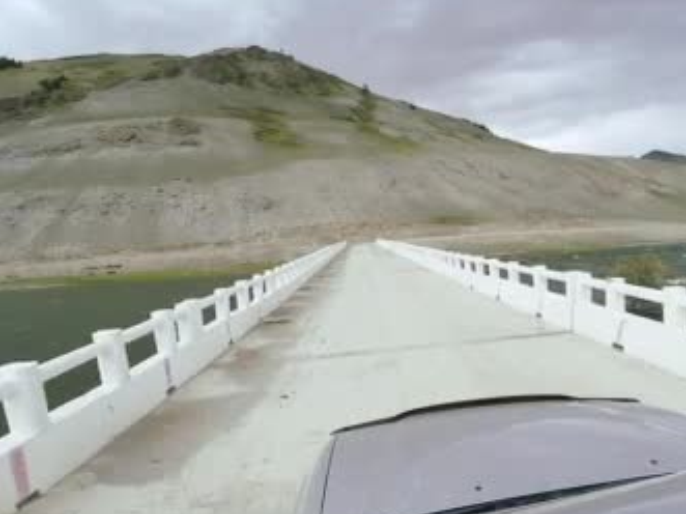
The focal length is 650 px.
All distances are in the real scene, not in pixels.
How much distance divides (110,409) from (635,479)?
19.4 feet

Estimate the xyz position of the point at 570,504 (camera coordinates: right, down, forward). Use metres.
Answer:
(0.53, 0.57, 1.44)

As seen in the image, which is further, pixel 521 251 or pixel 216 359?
pixel 521 251

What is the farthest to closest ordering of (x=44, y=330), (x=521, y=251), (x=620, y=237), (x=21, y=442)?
(x=620, y=237) → (x=521, y=251) → (x=44, y=330) → (x=21, y=442)

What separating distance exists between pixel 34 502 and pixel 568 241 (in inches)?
2811

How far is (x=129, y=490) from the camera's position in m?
5.39

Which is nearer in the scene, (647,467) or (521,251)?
(647,467)

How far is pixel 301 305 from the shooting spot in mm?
18534

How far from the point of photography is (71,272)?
220 ft

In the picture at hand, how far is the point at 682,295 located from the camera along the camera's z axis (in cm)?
801

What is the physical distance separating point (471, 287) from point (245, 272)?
121 feet

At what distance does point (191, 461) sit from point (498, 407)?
11.6 ft

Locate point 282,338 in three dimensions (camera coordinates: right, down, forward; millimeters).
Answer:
(-1115, 1600, 12913)

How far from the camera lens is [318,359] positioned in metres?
10.4

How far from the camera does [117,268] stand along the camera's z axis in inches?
2628

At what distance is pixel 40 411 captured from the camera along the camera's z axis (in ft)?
19.0

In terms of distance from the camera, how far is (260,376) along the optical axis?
954cm

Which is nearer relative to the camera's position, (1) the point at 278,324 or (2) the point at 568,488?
(2) the point at 568,488

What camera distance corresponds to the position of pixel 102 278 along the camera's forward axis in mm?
57673

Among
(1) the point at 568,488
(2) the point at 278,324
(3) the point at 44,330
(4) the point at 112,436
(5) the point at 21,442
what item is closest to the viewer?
(1) the point at 568,488

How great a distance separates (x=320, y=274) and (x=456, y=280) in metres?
9.55

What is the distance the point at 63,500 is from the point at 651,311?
18.9 m

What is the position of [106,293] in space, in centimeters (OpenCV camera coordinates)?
(-1506, 238, 4466)
